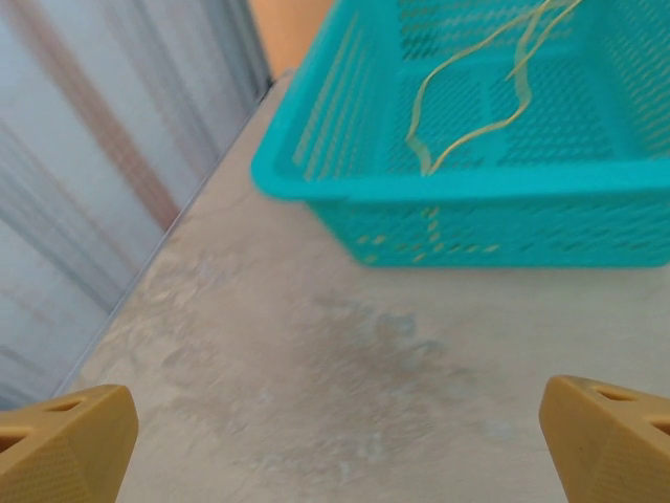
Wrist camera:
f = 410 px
Query: Is the closest approach of the TCP's axis to the teal basket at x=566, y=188 within 0.048 m? True or false?
Result: false
Query: How much farther forward along the gripper's axis is the teal basket than the fingertips? Use a full sentence.
Result: The forward offset of the teal basket from the gripper's fingertips along the gripper's pointing direction is 0.085 m.
